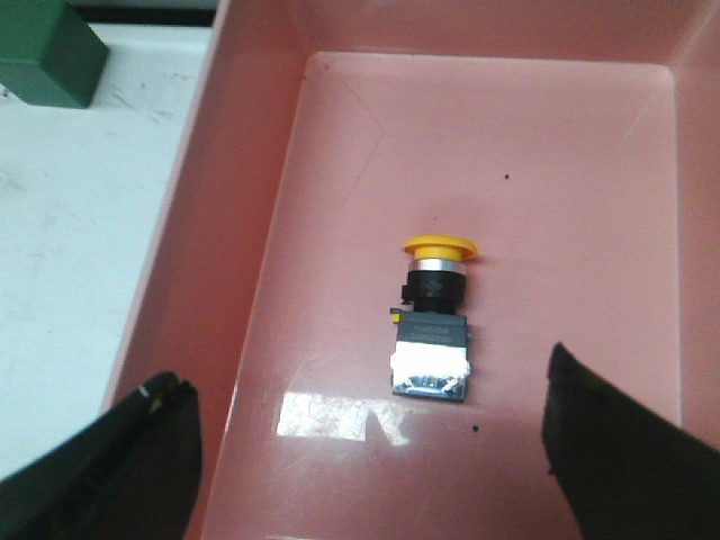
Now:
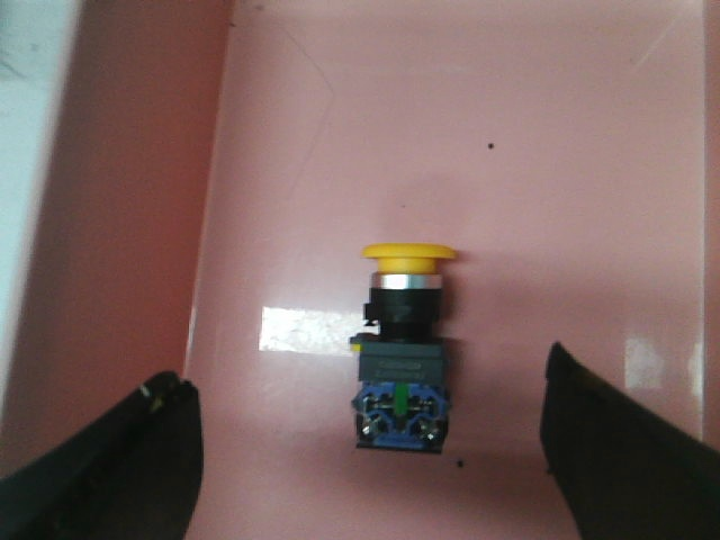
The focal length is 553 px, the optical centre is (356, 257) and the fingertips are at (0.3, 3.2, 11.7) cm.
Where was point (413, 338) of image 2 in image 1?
[442, 311]
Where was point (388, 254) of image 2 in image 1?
[425, 242]
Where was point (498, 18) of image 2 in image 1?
[514, 86]
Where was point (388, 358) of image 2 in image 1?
[422, 324]
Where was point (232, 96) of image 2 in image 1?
[300, 129]
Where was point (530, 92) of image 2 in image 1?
[538, 140]
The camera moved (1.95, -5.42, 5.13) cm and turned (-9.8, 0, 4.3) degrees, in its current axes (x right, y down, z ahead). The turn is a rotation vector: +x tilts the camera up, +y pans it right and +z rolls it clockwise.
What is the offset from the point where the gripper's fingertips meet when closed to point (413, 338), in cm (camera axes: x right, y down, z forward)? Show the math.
Match in image 1: (442, 311)
Lens distortion: small
Corrected for the turn = (442, 311) rotated by (9.8, 0, -4.3) degrees = (442, 210)
Shift in y = 210 − 338 = -128 px
Pixels from centre = 210 − 257 = -47 px
Depth = (focal length × move down − pixels from centre × move ahead) / shift = (553 × (-5.42) − (-47) × 5.13) / (-128) = (-2997.26 − (-241.11)) / (-128) = -2756.15 / (-128) = 21.5 cm
Right of the camera = (x − centre x) × depth / focal length = (413 − 356) × 21.5 / 553 = 2.2 cm
Down from the camera = (y − centre y) × depth / focal length = (338 − 257) × 21.5 / 553 = 3.1 cm
From the fingertips = (right, down, depth) − fingertips = (2.2, 3.1, 21.5) − (0.3, 3.2, 11.7) = (1.9, -0.1, 9.8) cm
Would closing now pinch that exact spot? no
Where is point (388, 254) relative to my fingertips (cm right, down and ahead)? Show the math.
Match in image 1: (425, 242)
Lens distortion: small
Corrected for the turn = (425, 242) rotated by (9.8, 0, -4.3) degrees = (421, 141)
Shift in y = 141 − 254 = -113 px
Pixels from centre = 141 − 257 = -116 px
Depth = (focal length × move down − pixels from centre × move ahead) / shift = (553 × (-5.42) − (-116) × 5.13) / (-113) = (-2997.26 − (-595.08)) / (-113) = -2402.18 / (-113) = 21.3 cm
Right of the camera = (x − centre x) × depth / focal length = (388 − 356) × 21.3 / 553 = 1.2 cm
Down from the camera = (y − centre y) × depth / focal length = (254 − 257) × 21.3 / 553 = -0.1 cm
From the fingertips = (right, down, depth) − fingertips = (1.2, -0.1, 21.3) − (0.3, 3.2, 11.7) = (0.9, -3.3, 9.6) cm
Would closing now pinch that exact spot? no
